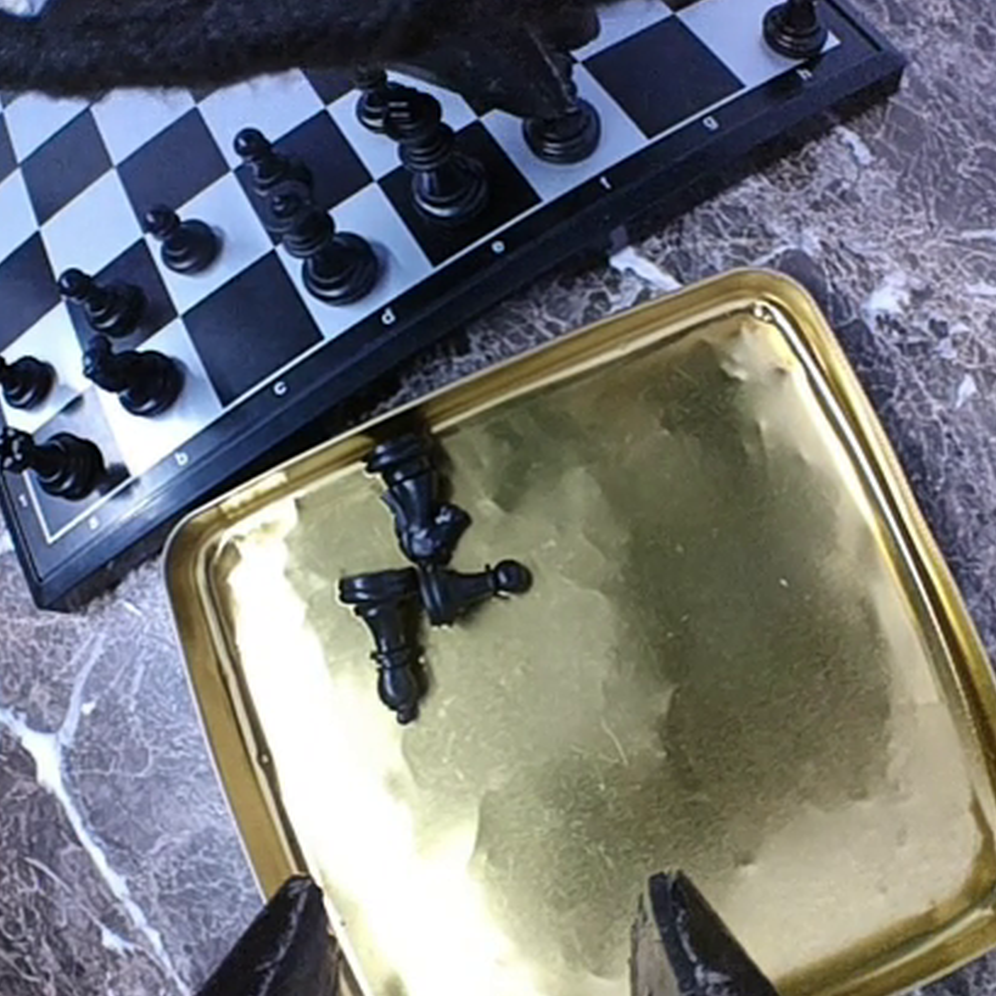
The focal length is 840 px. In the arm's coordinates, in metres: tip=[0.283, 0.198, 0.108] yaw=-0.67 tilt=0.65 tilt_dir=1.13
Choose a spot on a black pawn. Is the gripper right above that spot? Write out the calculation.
Black pawn: at (25, 381)
Going straight down, the gripper lands at: (556, 790)
Offset right in the image ≈ -0.144 m
Offset up in the image ≈ 0.104 m
Image right, in the arm's axes = (cos(yaw), sin(yaw)) = (cos(-0.67), sin(-0.67)) = (0.784, -0.621)
Image up, in the arm's axes = (-sin(yaw), cos(yaw)) = (0.621, 0.784)
Move = offset right * image right + offset up * image up = -0.144 * (0.784, -0.621) + 0.104 * (0.621, 0.784) = (-0.048, 0.171) m
Goal = tip + move = (0.283, 0.198) + (-0.048, 0.171) = (0.235, 0.369) m
Length of the move = sqrt((-0.048)^2 + 0.171^2) = 0.178 m
Lined up (within 0.02 m)? 0.178 >= 0.02, so no
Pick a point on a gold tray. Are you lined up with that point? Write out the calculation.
Gold tray: at (734, 690)
Going straight down, the gripper lands at: (556, 790)
Offset right in the image ≈ 0.042 m
Offset up in the image ≈ 0.023 m
Image right, in the arm's axes = (cos(yaw), sin(yaw)) = (cos(-0.67), sin(-0.67)) = (0.784, -0.621)
Image up, in the arm's axes = (-sin(yaw), cos(yaw)) = (0.621, 0.784)
Move = offset right * image right + offset up * image up = 0.042 * (0.784, -0.621) + 0.023 * (0.621, 0.784) = (0.047, -0.008) m
Goal = tip + move = (0.283, 0.198) + (0.047, -0.008) = (0.330, 0.190) m
Length of the move = sqrt(0.047^2 + (-0.008)^2) = 0.048 m
Lined up (within 0.02 m)? 0.048 >= 0.02, so no
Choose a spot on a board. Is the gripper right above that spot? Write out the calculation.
Board: at (35, 183)
Going straight down, the gripper lands at: (556, 790)
Offset right in the image ≈ -0.162 m
Offset up in the image ≈ 0.175 m
Image right, in the arm's axes = (cos(yaw), sin(yaw)) = (cos(-0.67), sin(-0.67)) = (0.784, -0.621)
Image up, in the arm's axes = (-sin(yaw), cos(yaw)) = (0.621, 0.784)
Move = offset right * image right + offset up * image up = -0.162 * (0.784, -0.621) + 0.175 * (0.621, 0.784) = (-0.018, 0.238) m
Goal = tip + move = (0.283, 0.198) + (-0.018, 0.238) = (0.265, 0.436) m
Length of the move = sqrt((-0.018)^2 + 0.238^2) = 0.239 m
Lined up (within 0.02 m)? 0.239 >= 0.02, so no
